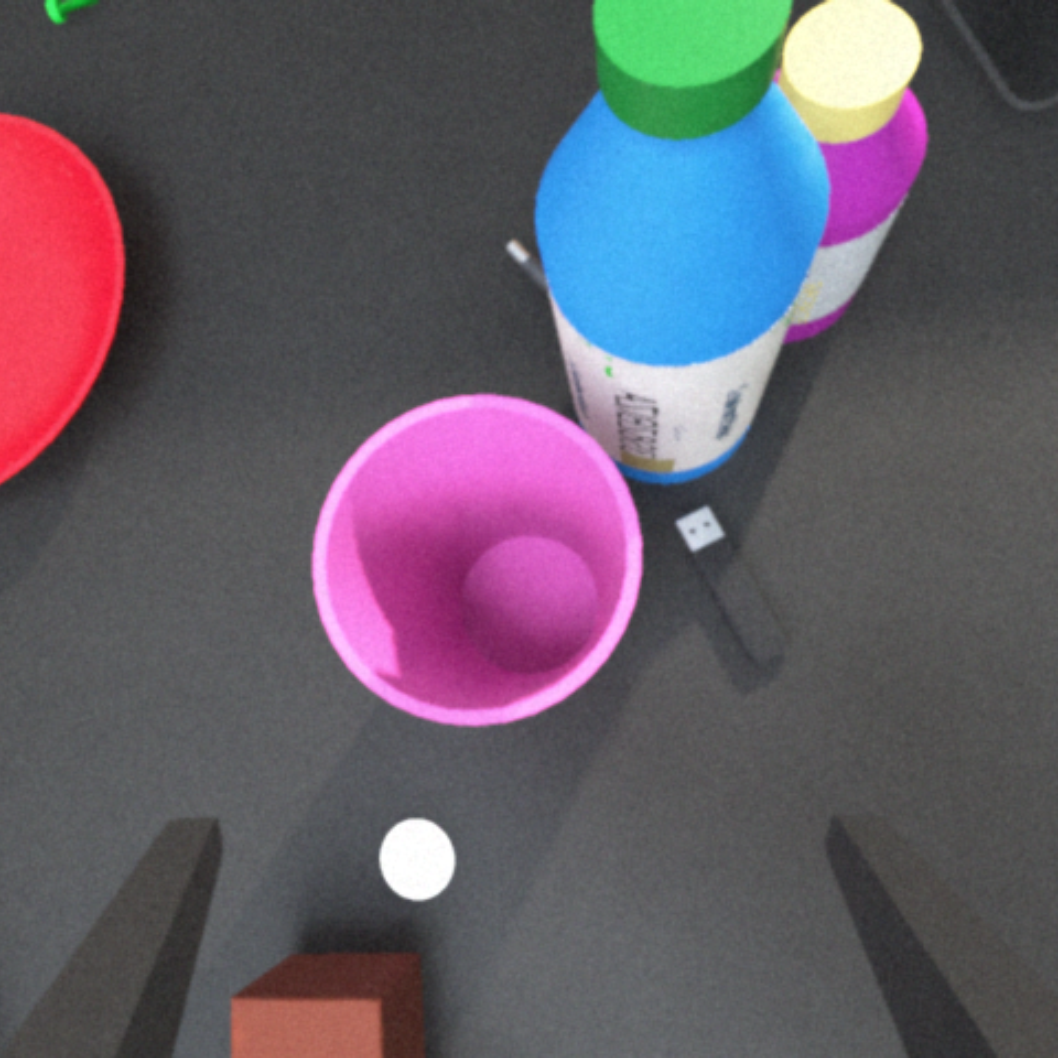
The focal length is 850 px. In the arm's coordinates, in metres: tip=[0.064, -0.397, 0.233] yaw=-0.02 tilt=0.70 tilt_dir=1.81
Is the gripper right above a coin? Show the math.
Coin: at (417, 858)
Spot straight below the gripper: (588, 761)
Offset right in the picture ≈ -0.059 m
Offset up in the picture ≈ -0.032 m
Picture right, in the arm's axes = (cos(yaw), sin(yaw)) = (cos(-0.02), sin(-0.02)) = (1.000, -0.020)
Picture up, in the arm's axes = (-sin(yaw), cos(yaw)) = (0.020, 1.000)
Move = offset right × picture right + offset up × picture up = -0.059 × (1.000, -0.020) + (-0.032) × (0.020, 1.000) = (-0.060, -0.031) m
Target = tip + move = (0.064, -0.397) + (-0.060, -0.031) = (0.004, -0.428) m
Distance to move = √((-0.060)² + (-0.031)²) = 0.068 m
Lined up (within 0.02 m)? 0.068 ≥ 0.02, so no
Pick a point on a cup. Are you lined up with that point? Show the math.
Cup: at (477, 560)
Spot straight below the gripper: (588, 761)
Offset right in the picture ≈ -0.037 m
Offset up in the picture ≈ 0.069 m
Picture right, in the arm's axes = (cos(yaw), sin(yaw)) = (cos(-0.02), sin(-0.02)) = (1.000, -0.020)
Picture up, in the arm's axes = (-sin(yaw), cos(yaw)) = (0.020, 1.000)
Move = offset right × picture right + offset up × picture up = -0.037 × (1.000, -0.020) + 0.069 × (0.020, 1.000) = (-0.036, 0.070) m
Target = tip + move = (0.064, -0.397) + (-0.036, 0.070) = (0.028, -0.327) m
Distance to move = √((-0.036)² + 0.070²) = 0.079 m
Lined up (within 0.02 m)? 0.079 ≥ 0.02, so no
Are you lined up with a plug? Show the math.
Plug: at (530, 267)
Spot straight below the gripper: (588, 761)
Offset right in the picture ≈ -0.015 m
Offset up in the picture ≈ 0.180 m
Picture right, in the arm's axes = (cos(yaw), sin(yaw)) = (cos(-0.02), sin(-0.02)) = (1.000, -0.020)
Picture up, in the arm's axes = (-sin(yaw), cos(yaw)) = (0.020, 1.000)
Move = offset right × picture right + offset up × picture up = -0.015 × (1.000, -0.020) + 0.180 × (0.020, 1.000) = (-0.011, 0.180) m
Target = tip + move = (0.064, -0.397) + (-0.011, 0.180) = (0.053, -0.217) m
Distance to move = √((-0.011)² + 0.180²) = 0.180 m
Lined up (within 0.02 m)? 0.180 ≥ 0.02, so no
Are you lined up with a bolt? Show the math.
Bolt: at (62, 9)
Spot straight below the gripper: (588, 761)
Offset right in the picture ≈ -0.233 m
Offset up in the picture ≈ 0.340 m
Picture right, in the arm's axes = (cos(yaw), sin(yaw)) = (cos(-0.02), sin(-0.02)) = (1.000, -0.020)
Picture up, in the arm's axes = (-sin(yaw), cos(yaw)) = (0.020, 1.000)
Move = offset right × picture right + offset up × picture up = -0.233 × (1.000, -0.020) + 0.340 × (0.020, 1.000) = (-0.226, 0.345) m
Target = tip + move = (0.064, -0.397) + (-0.226, 0.345) = (-0.162, -0.052) m
Distance to move = √((-0.226)² + 0.345²) = 0.412 m
Lined up (within 0.02 m)? 0.412 ≥ 0.02, so no
